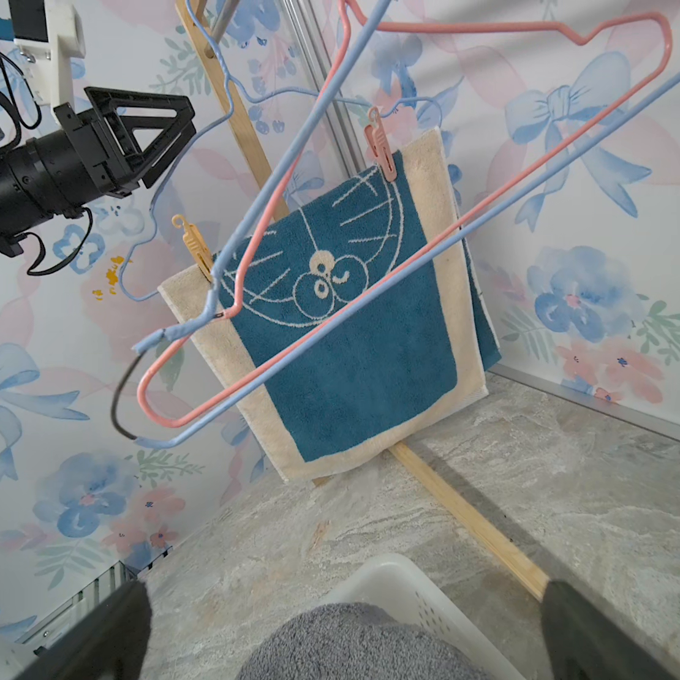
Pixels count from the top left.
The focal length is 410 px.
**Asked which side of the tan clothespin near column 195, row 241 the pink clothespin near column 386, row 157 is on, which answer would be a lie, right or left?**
Left

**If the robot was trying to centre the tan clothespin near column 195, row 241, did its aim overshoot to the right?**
Yes

